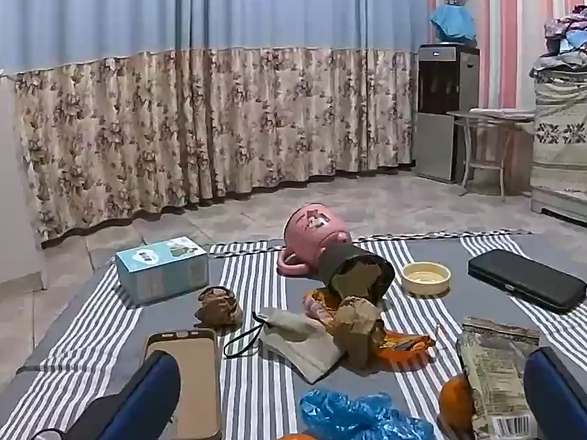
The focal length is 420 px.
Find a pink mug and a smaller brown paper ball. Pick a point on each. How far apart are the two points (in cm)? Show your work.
Pink mug: at (312, 232), depth ≈ 54.0 cm
Smaller brown paper ball: at (217, 307), depth ≈ 41.2 cm
Offset across the image ≈ 11.8 cm
Depth offset = 54.0 − 41.2 = 12.8 cm
Distance = √(offset across the image² + depth offset²) = √(11.8² + 12.8²) = 17.4 cm
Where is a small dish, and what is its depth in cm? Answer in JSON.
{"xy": [426, 278], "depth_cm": 51.9}
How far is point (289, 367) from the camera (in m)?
0.368
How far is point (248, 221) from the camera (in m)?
2.246
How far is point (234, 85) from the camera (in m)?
2.404
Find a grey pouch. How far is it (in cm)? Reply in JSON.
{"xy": [298, 340], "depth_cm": 38.4}
